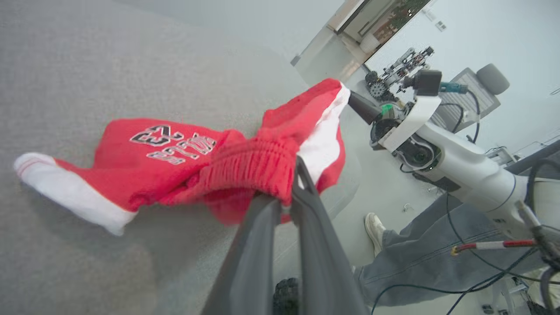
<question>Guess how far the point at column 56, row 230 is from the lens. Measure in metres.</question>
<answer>0.150</answer>
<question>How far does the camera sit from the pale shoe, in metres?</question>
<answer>1.008</answer>
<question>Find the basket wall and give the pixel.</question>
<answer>Can't see any basket wall.</answer>
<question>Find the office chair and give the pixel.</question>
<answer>column 481, row 87</answer>
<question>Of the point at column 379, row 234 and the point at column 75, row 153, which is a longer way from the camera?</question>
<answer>point at column 379, row 234</answer>
